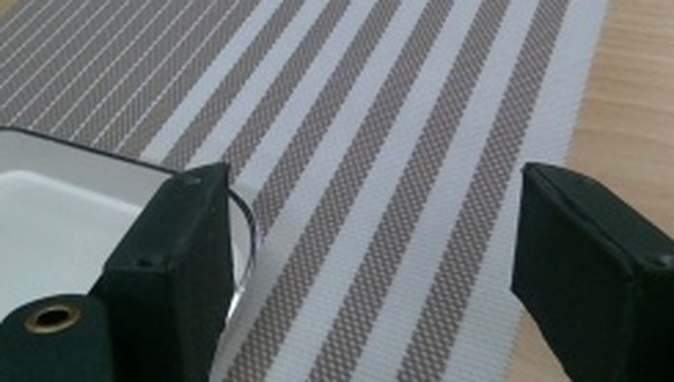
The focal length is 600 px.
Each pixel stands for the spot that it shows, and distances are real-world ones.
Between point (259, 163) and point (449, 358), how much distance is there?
0.320ft

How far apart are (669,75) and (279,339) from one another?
0.521 ft

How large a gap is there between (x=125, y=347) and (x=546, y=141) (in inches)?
6.40

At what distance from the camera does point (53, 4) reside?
0.317 m

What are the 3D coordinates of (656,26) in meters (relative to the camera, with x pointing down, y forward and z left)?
(-0.062, 0.222, -0.119)

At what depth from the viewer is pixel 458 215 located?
0.615 feet

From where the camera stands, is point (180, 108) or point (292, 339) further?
point (180, 108)

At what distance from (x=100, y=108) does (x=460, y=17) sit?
15.7cm

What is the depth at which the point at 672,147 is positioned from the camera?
0.188 metres

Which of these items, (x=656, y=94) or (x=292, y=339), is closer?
(x=292, y=339)

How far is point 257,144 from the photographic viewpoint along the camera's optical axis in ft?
0.731

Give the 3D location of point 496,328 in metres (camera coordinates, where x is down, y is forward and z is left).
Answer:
(0.037, 0.163, -0.043)

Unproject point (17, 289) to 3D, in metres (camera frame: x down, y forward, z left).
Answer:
(0.034, 0.202, 0.109)

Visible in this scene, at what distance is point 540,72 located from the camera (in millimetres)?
218

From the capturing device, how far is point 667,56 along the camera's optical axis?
212mm

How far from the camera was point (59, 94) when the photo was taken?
0.873ft

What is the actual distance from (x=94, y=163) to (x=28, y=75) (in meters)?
0.092

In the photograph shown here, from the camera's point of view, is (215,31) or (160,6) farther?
(160,6)

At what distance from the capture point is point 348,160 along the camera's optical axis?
210 millimetres

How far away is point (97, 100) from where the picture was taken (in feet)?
0.846

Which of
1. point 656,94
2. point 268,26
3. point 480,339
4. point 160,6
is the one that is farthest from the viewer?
point 160,6

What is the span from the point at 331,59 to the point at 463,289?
0.117 meters

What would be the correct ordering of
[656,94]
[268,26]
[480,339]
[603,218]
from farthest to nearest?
[268,26], [656,94], [480,339], [603,218]
